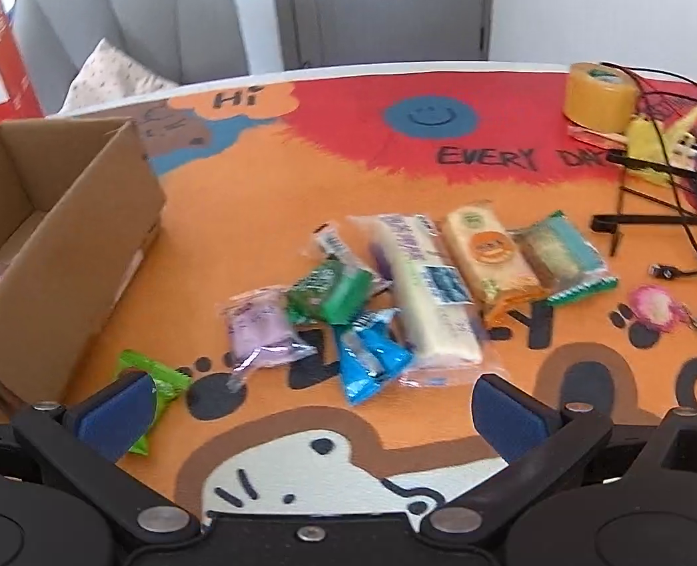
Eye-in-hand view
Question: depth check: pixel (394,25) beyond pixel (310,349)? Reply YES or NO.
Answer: YES.

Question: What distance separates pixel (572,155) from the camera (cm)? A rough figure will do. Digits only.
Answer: 43

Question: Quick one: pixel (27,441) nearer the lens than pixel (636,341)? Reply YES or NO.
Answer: YES.

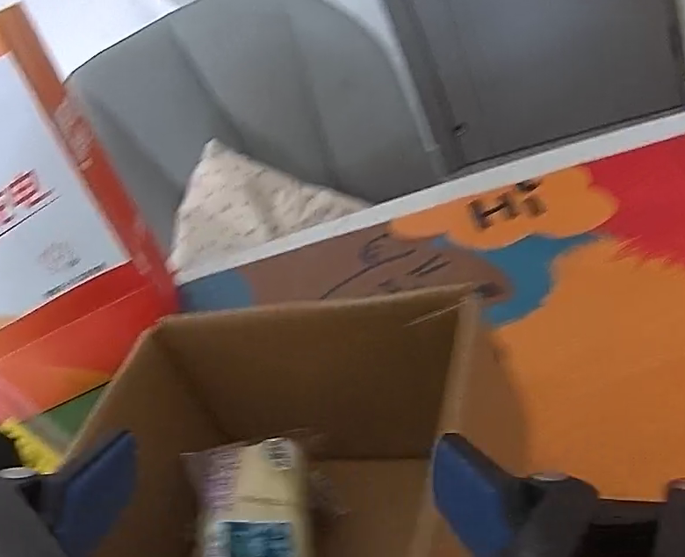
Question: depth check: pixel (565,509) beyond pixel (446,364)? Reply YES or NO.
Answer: NO.

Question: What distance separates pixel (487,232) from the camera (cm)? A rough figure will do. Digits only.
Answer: 45

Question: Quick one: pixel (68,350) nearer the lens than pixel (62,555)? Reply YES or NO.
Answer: NO.

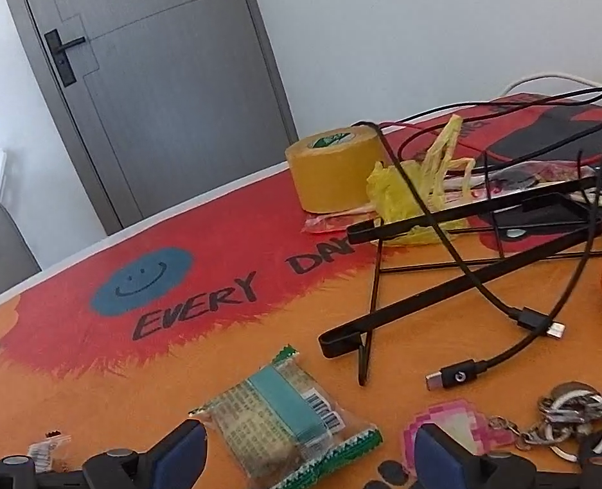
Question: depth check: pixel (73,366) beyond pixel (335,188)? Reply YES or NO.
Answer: NO.

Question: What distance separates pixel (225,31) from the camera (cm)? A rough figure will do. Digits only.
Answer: 175

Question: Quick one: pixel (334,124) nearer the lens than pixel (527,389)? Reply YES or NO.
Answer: NO.

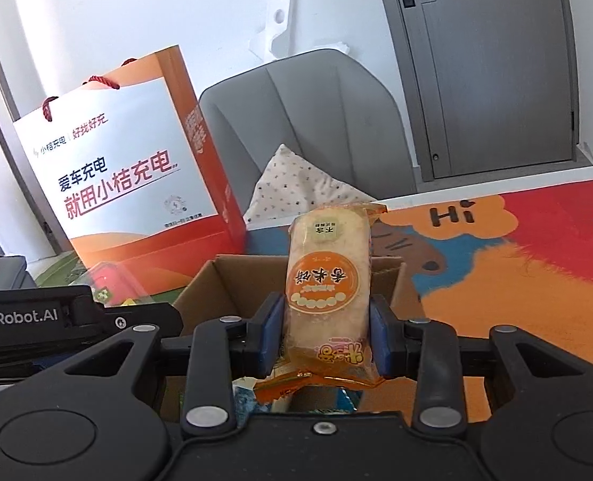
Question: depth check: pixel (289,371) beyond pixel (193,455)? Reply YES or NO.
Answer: YES.

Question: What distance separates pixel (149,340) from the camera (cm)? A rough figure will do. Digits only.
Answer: 9

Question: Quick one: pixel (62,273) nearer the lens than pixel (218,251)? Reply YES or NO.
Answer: NO.

